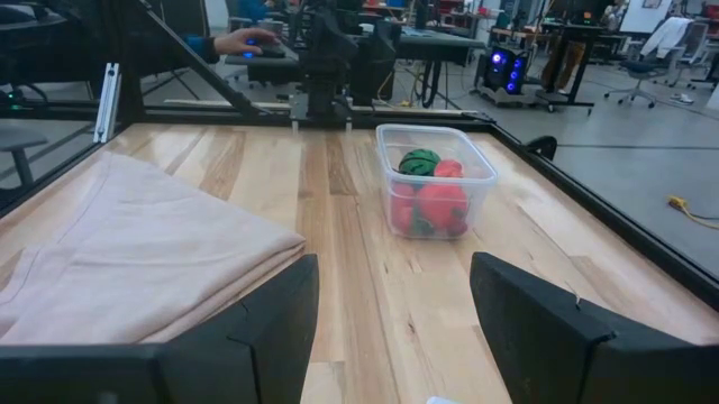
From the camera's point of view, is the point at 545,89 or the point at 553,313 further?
the point at 545,89

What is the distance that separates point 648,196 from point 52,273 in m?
3.200

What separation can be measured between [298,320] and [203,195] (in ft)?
1.353

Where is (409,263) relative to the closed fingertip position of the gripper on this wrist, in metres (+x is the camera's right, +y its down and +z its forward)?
(0.041, 0.044, 0.271)

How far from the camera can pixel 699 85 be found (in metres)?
4.661

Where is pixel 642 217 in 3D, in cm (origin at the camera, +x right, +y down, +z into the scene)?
(179.2, 8.8, 230.0)

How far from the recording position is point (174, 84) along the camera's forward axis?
0.831 metres

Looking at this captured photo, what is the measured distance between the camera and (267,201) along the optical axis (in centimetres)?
47.2

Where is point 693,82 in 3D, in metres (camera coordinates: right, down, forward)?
(4.339, -1.574, 4.712)

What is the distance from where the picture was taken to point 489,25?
201.46 inches

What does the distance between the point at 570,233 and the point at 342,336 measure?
1.074 ft

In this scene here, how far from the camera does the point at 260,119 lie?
72.4 cm

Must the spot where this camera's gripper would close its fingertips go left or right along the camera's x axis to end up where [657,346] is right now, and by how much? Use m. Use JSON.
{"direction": "right", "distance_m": 0.033}

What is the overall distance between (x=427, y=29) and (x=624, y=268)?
1.296 metres

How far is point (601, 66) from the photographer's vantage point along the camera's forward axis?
5247 mm

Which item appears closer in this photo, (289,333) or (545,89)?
(289,333)

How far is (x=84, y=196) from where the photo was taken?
44.2 centimetres

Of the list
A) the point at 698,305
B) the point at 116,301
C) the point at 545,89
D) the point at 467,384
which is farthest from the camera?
the point at 545,89

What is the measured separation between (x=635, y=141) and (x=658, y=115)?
147.4 centimetres

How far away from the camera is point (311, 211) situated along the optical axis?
1.499 feet

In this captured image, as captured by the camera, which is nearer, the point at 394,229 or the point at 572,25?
the point at 394,229

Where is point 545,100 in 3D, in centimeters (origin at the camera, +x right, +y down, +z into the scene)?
(224.0, -124.6, 439.3)

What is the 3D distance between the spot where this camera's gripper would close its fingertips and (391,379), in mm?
188

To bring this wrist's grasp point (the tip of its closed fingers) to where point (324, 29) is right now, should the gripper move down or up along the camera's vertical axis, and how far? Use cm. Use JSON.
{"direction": "up", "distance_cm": 26.7}

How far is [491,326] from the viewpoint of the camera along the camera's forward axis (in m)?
0.092

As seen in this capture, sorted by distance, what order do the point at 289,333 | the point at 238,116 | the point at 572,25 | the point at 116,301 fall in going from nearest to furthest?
1. the point at 289,333
2. the point at 116,301
3. the point at 238,116
4. the point at 572,25

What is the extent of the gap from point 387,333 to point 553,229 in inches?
11.17
